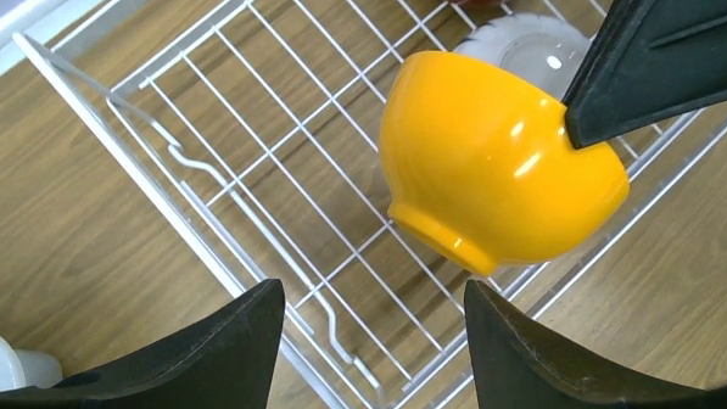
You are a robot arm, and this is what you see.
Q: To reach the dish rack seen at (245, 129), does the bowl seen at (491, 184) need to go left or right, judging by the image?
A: left
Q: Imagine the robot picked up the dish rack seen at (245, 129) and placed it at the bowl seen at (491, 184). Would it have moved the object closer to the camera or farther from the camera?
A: closer
